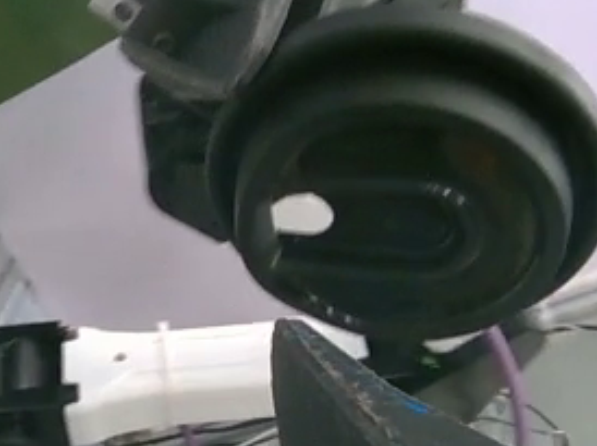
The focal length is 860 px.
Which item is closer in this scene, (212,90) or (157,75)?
(212,90)

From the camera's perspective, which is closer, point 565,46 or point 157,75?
point 157,75

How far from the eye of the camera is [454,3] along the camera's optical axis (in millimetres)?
356

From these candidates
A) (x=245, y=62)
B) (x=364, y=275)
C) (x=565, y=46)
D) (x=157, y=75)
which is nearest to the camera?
(x=245, y=62)

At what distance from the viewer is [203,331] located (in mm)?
549

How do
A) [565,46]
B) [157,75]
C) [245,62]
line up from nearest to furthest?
[245,62], [157,75], [565,46]

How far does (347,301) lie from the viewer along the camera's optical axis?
21.5 centimetres

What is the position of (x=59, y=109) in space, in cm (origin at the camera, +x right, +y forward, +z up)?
(-21.8, 76.6, 10.5)

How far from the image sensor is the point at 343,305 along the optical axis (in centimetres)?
21.6

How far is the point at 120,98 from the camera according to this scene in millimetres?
766

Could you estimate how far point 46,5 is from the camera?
0.509 m

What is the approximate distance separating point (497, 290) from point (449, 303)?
1.2 cm

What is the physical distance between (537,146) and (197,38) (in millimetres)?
100

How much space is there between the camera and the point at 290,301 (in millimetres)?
217

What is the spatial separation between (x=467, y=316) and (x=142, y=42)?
4.63 inches

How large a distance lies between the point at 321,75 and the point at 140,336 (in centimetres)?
38.6

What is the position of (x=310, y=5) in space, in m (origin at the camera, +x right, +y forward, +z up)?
(0.003, 0.235, 0.059)

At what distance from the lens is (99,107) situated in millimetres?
768

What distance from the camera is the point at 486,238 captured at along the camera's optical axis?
0.196 metres

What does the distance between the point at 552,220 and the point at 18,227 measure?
2.347 feet

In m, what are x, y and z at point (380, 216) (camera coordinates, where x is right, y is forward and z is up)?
(0.018, 0.200, 0.001)

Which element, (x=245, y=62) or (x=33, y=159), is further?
(x=33, y=159)
